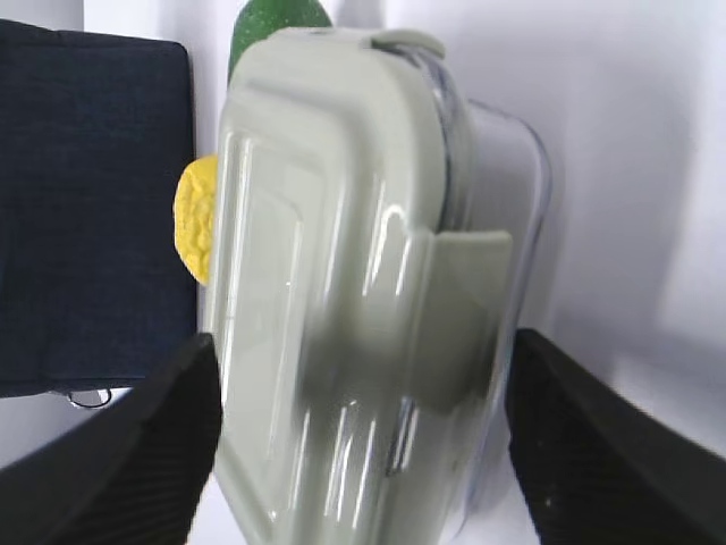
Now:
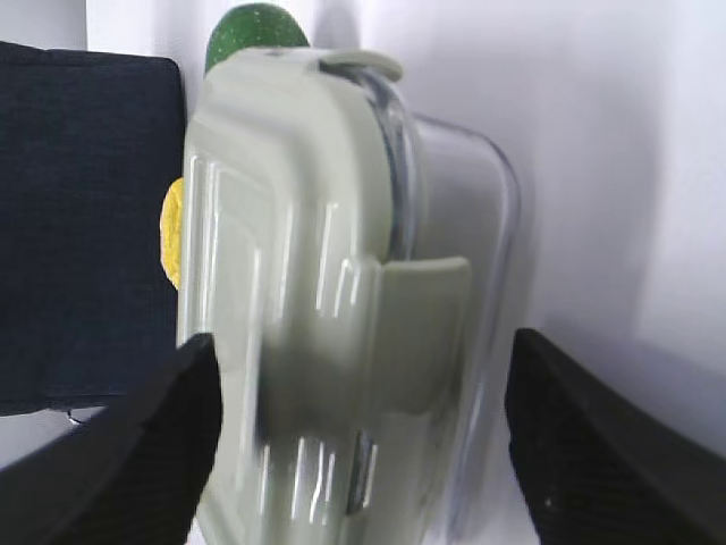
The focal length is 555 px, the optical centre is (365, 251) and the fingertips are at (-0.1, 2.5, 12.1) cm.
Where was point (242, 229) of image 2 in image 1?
[282, 205]
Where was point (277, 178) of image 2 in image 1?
[326, 153]
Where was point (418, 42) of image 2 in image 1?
[448, 27]
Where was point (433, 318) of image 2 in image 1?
[477, 289]
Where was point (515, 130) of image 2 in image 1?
[549, 114]
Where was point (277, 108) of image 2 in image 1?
[326, 85]
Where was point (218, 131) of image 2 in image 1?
[259, 107]
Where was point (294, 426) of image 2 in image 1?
[335, 394]
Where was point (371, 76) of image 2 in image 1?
[423, 55]
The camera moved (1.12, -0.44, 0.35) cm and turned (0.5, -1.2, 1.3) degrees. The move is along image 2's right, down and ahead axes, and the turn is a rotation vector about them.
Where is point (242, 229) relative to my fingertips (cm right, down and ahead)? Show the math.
Match in image 1: (282, 205)
Lens distortion: small
Without the rotation = (282, 205) rotated by (-0.5, 1.2, -1.3) degrees = (293, 212)
Shift in x = 293 - 242 = 51 px
Pixels from centre = 293 - 365 = -72 px
Depth = (focal length * move right - pixels from centre * move ahead) / shift = (555 * 1.12 - (-72) * 0.35) / 51 = (621.6 - (-25.2)) / 51 = 646.8 / 51 = 12.7 cm
Right of the camera = (x - centre x) * depth / focal length = (242 - 365) * 12.7 / 555 = -2.8 cm
Down from the camera = (y - centre y) * depth / focal length = (229 - 251) * 12.7 / 555 = -0.5 cm
From the fingertips = (right, down, depth) - fingertips = (-2.8, -0.5, 12.7) - (-0.1, 2.5, 12.1) = (-2.7, -3.0, 0.6) cm
Is that point where the fingertips would close? no
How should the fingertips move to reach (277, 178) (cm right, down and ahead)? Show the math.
Match in image 1: (326, 153)
Lens distortion: small
Without the rotation = (326, 153) rotated by (-0.5, 1.2, -1.3) degrees = (336, 159)
Shift in x = 336 - 277 = 59 px
Pixels from centre = 336 - 365 = -29 px
Depth = (focal length * move right - pixels from centre * move ahead) / shift = (555 * 1.12 - (-29) * 0.35) / 59 = (621.6 - (-10.15)) / 59 = 631.75 / 59 = 10.7 cm
Right of the camera = (x - centre x) * depth / focal length = (277 - 365) * 10.7 / 555 = -1.7 cm
Down from the camera = (y - centre y) * depth / focal length = (178 - 251) * 10.7 / 555 = -1.4 cm
From the fingertips = (right, down, depth) - fingertips = (-1.7, -1.4, 10.7) - (-0.1, 2.5, 12.1) = (-1.6, -3.9, -1.4) cm
Is that point where the fingertips would close? no
